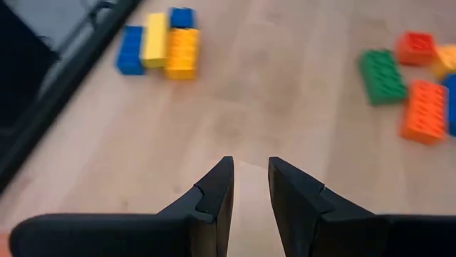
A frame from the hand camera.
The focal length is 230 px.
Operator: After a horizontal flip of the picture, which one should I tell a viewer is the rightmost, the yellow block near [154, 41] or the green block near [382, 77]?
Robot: The yellow block
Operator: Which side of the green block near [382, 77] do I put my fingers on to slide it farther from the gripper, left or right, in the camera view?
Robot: Left
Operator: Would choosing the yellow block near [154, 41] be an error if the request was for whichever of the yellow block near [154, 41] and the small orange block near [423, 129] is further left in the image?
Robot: No
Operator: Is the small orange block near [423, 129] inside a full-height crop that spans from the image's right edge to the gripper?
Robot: Yes
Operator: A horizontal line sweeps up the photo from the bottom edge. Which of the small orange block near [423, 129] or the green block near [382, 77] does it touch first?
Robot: The small orange block
